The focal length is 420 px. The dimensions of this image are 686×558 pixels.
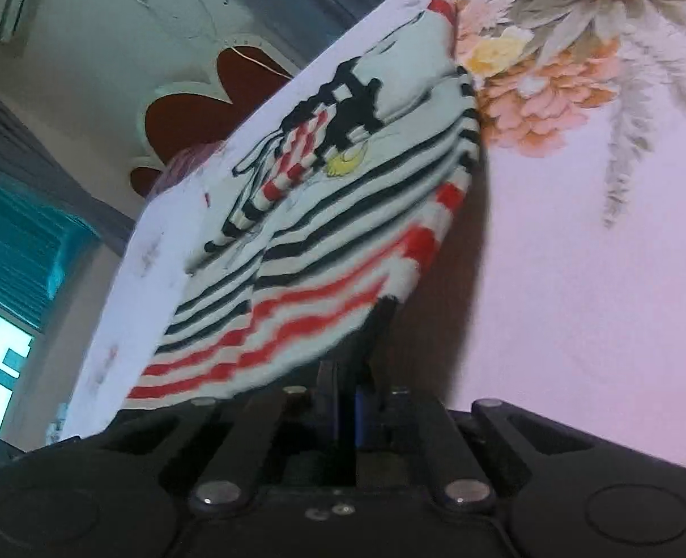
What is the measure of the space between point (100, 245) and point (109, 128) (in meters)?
0.754

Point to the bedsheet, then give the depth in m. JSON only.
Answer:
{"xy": [638, 283], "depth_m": 0.126}

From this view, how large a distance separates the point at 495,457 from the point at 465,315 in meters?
0.117

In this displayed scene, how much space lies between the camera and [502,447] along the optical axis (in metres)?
0.069

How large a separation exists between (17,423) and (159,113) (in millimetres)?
2132

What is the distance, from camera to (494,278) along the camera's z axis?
0.592 ft

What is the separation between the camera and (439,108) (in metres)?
0.289

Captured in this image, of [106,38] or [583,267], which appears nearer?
[583,267]

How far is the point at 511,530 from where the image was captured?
0.046 meters

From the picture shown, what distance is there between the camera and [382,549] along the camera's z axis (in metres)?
0.046

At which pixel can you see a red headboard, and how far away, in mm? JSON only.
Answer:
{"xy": [196, 113], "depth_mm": 2061}

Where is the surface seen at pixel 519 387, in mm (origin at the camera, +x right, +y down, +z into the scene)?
(67, 42, 144)

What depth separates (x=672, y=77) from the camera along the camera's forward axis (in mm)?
148

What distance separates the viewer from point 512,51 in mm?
274

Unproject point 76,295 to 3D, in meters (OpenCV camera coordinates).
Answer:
(-1.700, 0.116, 2.256)

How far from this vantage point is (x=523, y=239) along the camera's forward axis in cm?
17.8

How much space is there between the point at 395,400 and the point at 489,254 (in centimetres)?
11.5

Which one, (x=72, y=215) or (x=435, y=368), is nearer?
(x=435, y=368)

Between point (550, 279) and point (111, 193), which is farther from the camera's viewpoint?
point (111, 193)
